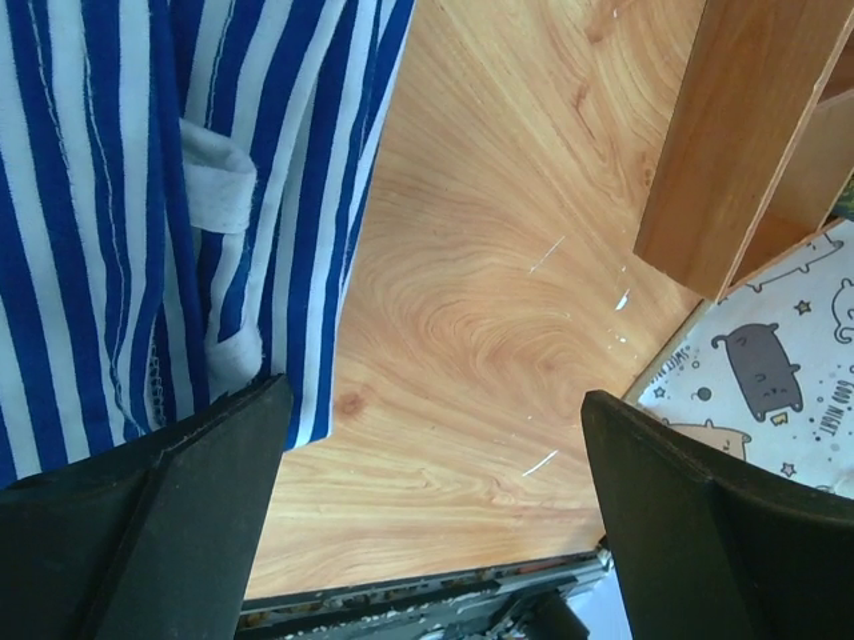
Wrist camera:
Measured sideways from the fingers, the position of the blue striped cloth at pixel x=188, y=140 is 4.9 centimetres left.
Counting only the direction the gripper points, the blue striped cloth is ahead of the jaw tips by 1.1 centimetres.
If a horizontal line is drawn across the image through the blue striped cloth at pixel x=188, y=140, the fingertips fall below it.
